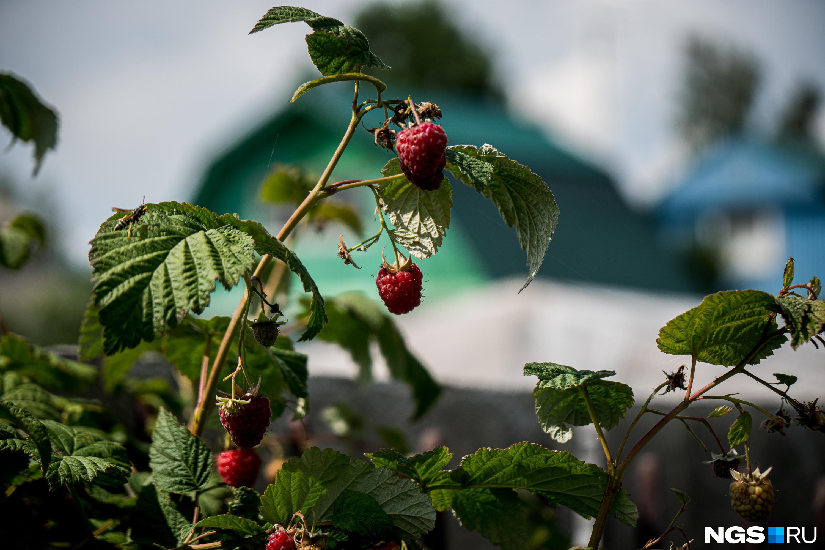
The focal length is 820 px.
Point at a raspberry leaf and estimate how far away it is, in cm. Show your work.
Pixel: (176, 270)
Edge pixels: (94, 288), (290, 250)
Size in the image = √((290 - 94)² + (288 - 250)²) = 200 px
True size ≈ 5.8 cm
Depth = focal length × true size / size in the image = 820 × 5.8 / 200 = 23.8 cm
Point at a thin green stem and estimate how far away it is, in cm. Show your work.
Pixel: (260, 269)
Edge pixels: (190, 428), (376, 103)
Size in the image = √((376 - 190)² + (428 - 103)²) = 374 px
True size ≈ 12.8 cm
Depth = focal length × true size / size in the image = 820 × 12.8 / 374 = 28.1 cm
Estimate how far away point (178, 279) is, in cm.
23.6
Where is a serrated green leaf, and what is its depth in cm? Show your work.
Pixel: (542, 476)
Edge pixels: (464, 458), (634, 506)
Size in the image = √((634 - 464)² + (506 - 458)²) = 177 px
True size ≈ 5.9 cm
Depth = focal length × true size / size in the image = 820 × 5.9 / 177 = 27.3 cm
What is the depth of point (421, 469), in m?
0.276
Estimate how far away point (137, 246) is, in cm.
24.1
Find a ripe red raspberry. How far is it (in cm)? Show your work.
Pixel: (422, 154)
Edge pixels: (418, 124), (427, 190)
Size in the image = √((427 - 418)² + (190 - 124)²) = 67 px
True size ≈ 2.0 cm
Depth = focal length × true size / size in the image = 820 × 2.0 / 67 = 24.5 cm
